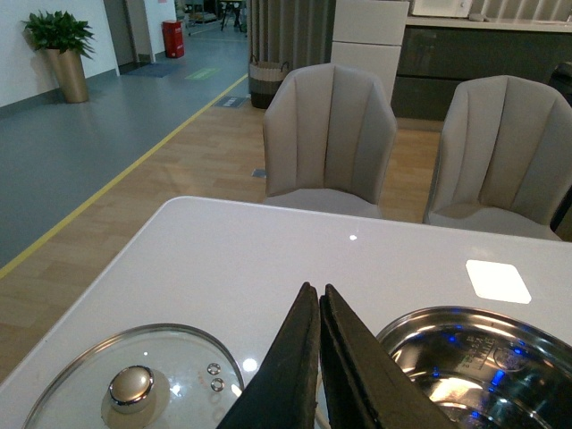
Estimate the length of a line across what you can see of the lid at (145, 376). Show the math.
Real size ≈ 22.8 cm
Opposite edges: (57, 376), (240, 376)
Size in pixels = 240 - 57 = 183 px
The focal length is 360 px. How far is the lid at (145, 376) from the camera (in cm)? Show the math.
Distance from the camera = focal length × real size / size in pixels = 360 × 22.8 / 183 = 44.9 cm
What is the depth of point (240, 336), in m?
0.51
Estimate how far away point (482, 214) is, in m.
1.35
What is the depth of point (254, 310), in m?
0.55
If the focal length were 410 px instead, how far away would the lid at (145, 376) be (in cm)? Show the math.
Distance from the camera = focal length × real size / size in pixels = 410 × 22.8 / 183 = 51.1 cm
